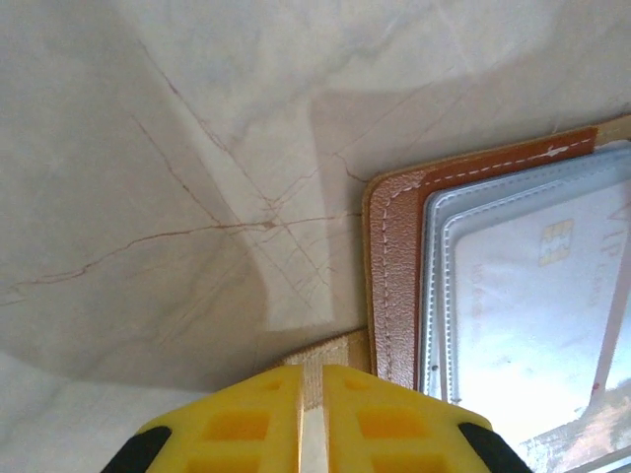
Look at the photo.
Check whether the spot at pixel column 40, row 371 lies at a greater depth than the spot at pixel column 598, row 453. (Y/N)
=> N
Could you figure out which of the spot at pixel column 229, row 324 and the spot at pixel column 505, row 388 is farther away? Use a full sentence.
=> Looking at the spot at pixel column 229, row 324 and the spot at pixel column 505, row 388, the one further back is the spot at pixel column 505, row 388.
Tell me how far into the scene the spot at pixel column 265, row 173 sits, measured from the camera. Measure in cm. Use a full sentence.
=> From the viewpoint of this photo, the spot at pixel column 265, row 173 is 7.3 centimeters away.
